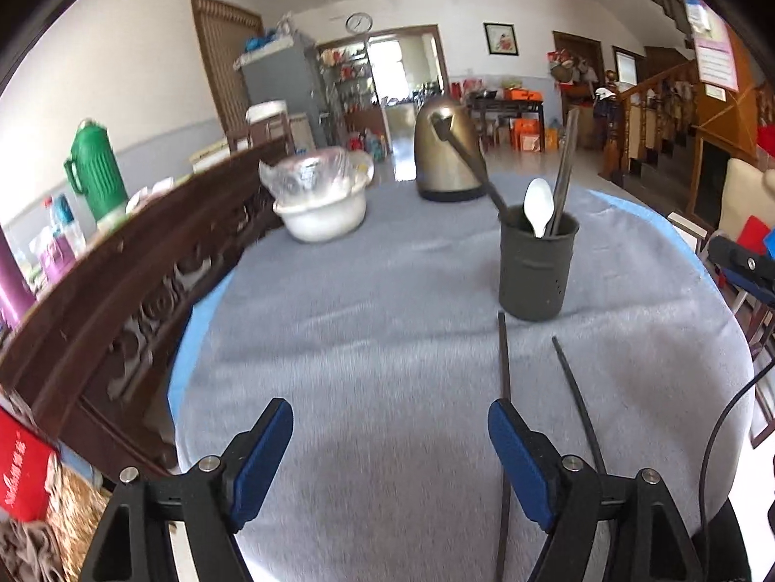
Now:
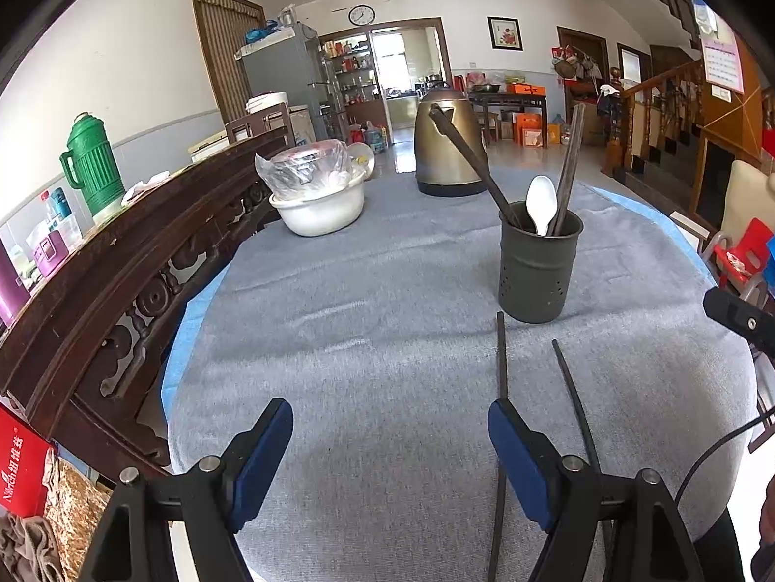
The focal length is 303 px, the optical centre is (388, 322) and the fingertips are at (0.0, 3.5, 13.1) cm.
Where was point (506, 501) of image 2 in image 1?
[511, 493]
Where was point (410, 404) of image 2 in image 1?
[416, 400]
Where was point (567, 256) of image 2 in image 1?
[564, 256]
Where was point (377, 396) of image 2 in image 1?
[384, 393]
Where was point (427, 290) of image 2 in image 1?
[430, 292]
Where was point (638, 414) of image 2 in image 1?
[638, 407]
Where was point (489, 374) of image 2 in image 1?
[492, 370]
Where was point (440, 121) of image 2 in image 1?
[439, 128]
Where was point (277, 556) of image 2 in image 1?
[287, 551]
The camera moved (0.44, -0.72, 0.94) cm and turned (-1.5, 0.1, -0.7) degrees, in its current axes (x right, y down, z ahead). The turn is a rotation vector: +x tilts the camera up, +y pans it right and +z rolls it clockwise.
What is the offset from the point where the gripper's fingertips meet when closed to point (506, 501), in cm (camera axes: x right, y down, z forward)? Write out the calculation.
Same point in image 1: (511, 493)
Lens distortion: too large to triangulate
Depth ≈ 17.0 cm
Right of the camera ≈ 8.1 cm
Down from the camera ≈ 12.2 cm
Offset = (right, down, depth) - fingertips = (8.1, 12.2, 17.0) - (0.0, 3.5, 13.1) = (8.1, 8.7, 3.9) cm
Is that point where the fingertips would close? no
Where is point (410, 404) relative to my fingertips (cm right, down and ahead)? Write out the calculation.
Same point in image 1: (416, 400)
Lens distortion: small
Without the rotation = (416, 400) rotated by (1.5, -0.1, 0.7) degrees = (414, 392)
Shift in y = 392 - 404 = -12 px
Pixels from centre = 392 - 322 = 70 px
Depth = (focal length · move down - pixels from centre · move ahead) / shift = (303 · (-0.72) - 70 · 0.94) / (-12) = (-218.16 - 65.8) / (-12) = -283.96 / (-12) = 23.7 cm
Right of the camera ≈ 1.8 cm
Down from the camera ≈ 6.6 cm
Offset = (right, down, depth) - fingertips = (1.8, 6.6, 23.7) - (0.0, 3.5, 13.1) = (1.8, 3.1, 10.6) cm
Is that point where the fingertips would close? no
